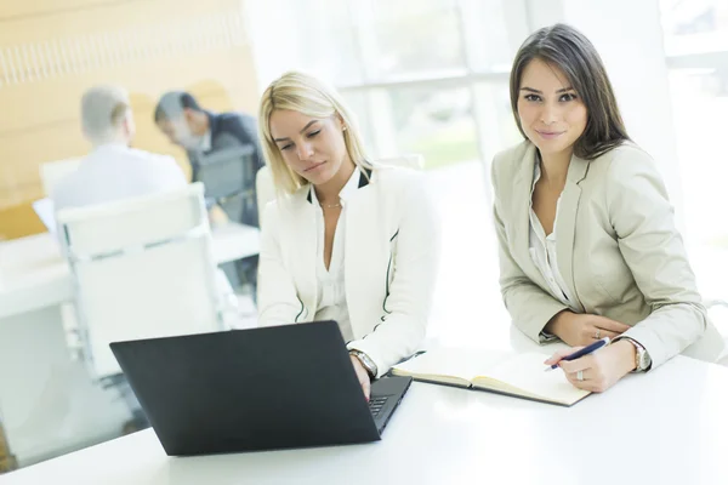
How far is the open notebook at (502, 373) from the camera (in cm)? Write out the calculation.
Edges: (402, 361), (590, 393)
Physical size: about 33.7 cm
Size in the image = sqrt((590 - 402)^2 + (393 - 361)^2) = 191 px
Focal length: about 900 px
Distance = focal length * physical size / size in the image = 900 * 33.7 / 191 = 158.8 cm
